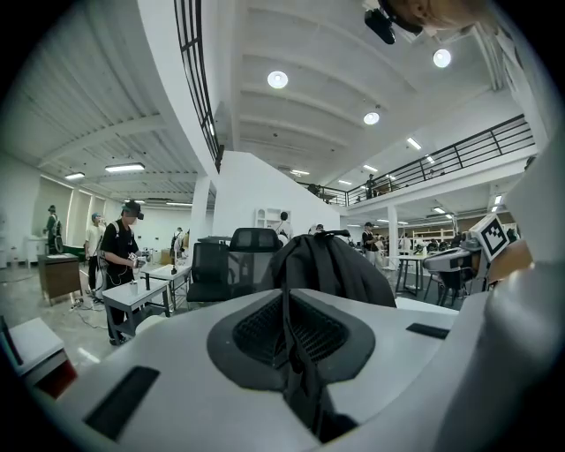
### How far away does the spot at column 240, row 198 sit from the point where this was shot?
Approx. 349 cm.

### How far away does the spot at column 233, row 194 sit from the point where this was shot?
Approx. 346 cm.

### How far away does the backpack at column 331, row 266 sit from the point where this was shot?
Approx. 24 cm.

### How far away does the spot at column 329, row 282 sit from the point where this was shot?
Approx. 22 cm.

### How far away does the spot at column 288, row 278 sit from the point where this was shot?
Approx. 22 cm.

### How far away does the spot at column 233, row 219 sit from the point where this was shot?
Approx. 335 cm.

